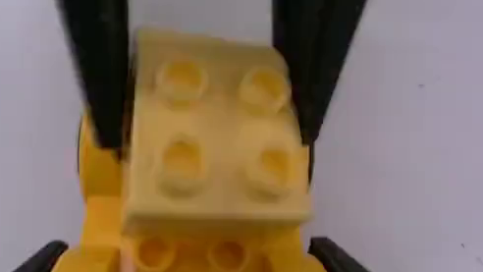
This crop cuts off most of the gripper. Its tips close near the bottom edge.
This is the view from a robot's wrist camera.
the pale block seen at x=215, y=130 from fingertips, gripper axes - Right by 0.004 metres, up by 0.037 metres, back by 0.001 metres
